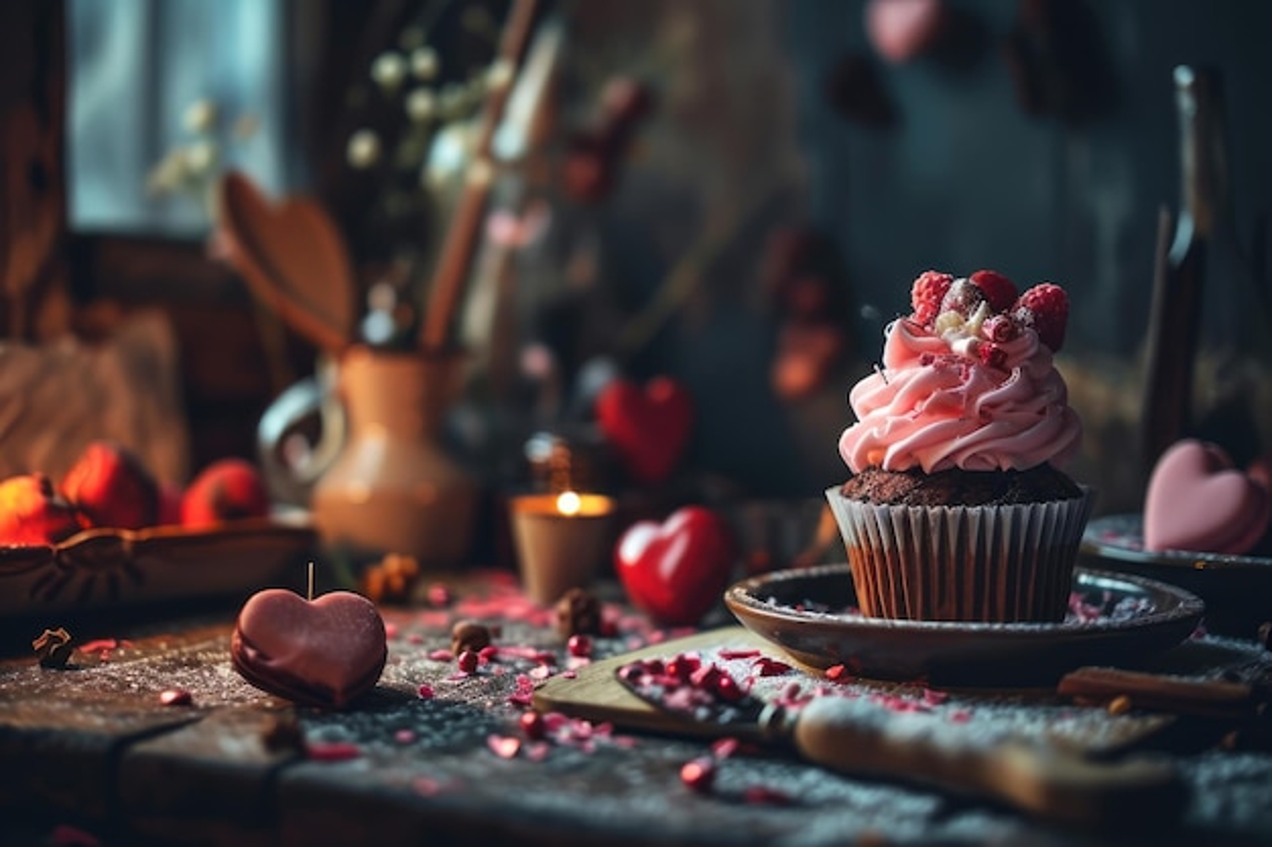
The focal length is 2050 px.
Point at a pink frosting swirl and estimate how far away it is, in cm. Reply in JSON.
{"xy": [960, 407], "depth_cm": 62.6}
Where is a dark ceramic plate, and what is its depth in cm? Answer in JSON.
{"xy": [962, 646], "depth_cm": 57.3}
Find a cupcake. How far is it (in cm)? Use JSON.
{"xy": [966, 458], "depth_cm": 62.3}
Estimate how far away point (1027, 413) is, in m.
0.63
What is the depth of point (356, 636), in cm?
60.3
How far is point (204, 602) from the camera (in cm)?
76.9
